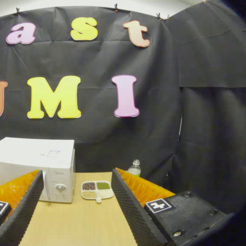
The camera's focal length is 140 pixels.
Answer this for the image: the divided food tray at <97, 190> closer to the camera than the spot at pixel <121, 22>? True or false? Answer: true
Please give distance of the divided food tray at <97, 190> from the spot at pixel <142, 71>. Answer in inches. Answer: 34.9
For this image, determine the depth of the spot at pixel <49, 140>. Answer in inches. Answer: 26.5
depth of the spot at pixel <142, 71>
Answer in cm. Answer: 91.9
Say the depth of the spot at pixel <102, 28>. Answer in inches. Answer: 31.8
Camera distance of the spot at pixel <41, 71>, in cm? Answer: 71.4
